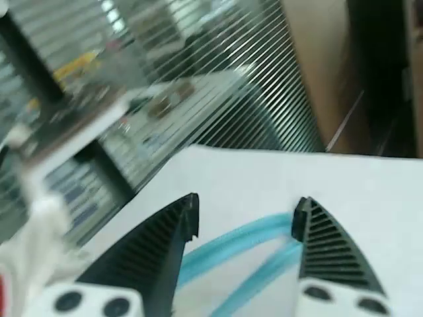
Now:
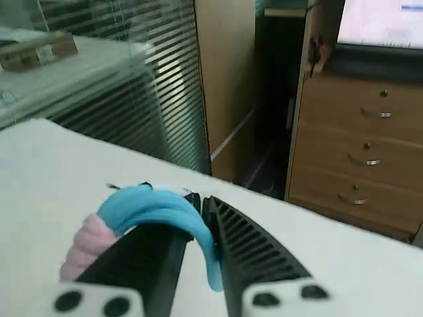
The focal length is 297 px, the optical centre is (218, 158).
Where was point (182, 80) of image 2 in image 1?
[285, 86]
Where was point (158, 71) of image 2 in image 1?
[263, 86]
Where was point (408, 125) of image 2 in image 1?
out of view
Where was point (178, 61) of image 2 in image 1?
[278, 71]
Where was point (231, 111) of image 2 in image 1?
[338, 101]
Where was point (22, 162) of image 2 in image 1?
[187, 180]
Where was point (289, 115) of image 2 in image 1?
[406, 88]
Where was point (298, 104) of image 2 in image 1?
[413, 73]
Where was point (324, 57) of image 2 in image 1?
out of view
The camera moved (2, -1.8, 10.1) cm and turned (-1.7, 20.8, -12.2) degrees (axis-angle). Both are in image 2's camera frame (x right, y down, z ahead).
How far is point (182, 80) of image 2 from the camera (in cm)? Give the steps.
In image 1: (285, 86)
Lens distortion: small
With the camera's turn undone = (285, 86) rotated by (1.7, -20.8, 12.2) degrees = (191, 83)
Disparity in x = 191 - 182 = 9 px, too small to triangulate
Depth ≈ 108.5 cm
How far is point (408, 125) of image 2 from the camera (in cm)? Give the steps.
In image 1: out of view, so can't triangulate
Depth ≈ 104.6 cm
